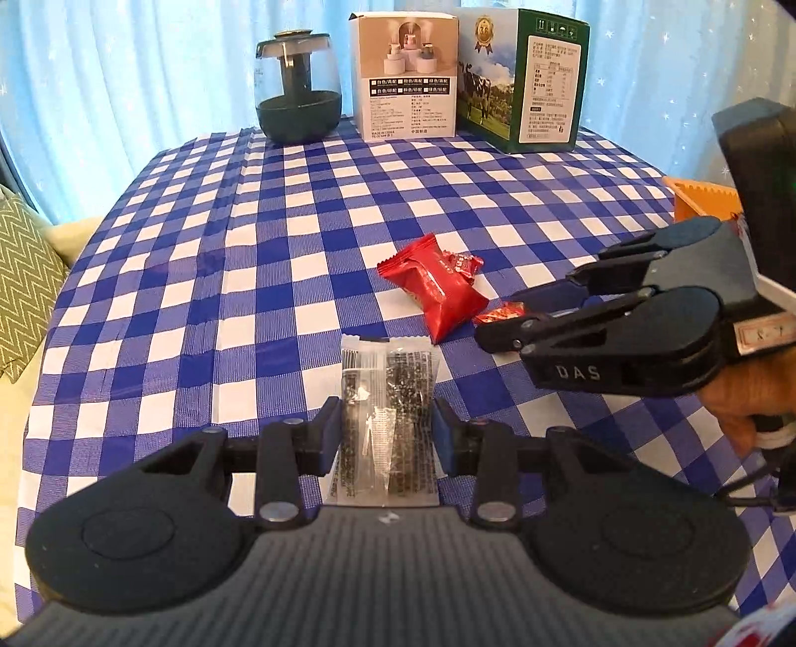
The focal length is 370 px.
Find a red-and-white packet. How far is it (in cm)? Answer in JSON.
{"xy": [418, 268], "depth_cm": 22.5}
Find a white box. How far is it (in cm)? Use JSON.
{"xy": [404, 54], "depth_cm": 39.4}
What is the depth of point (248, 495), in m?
0.15
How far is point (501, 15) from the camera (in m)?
0.33
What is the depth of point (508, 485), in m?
0.07
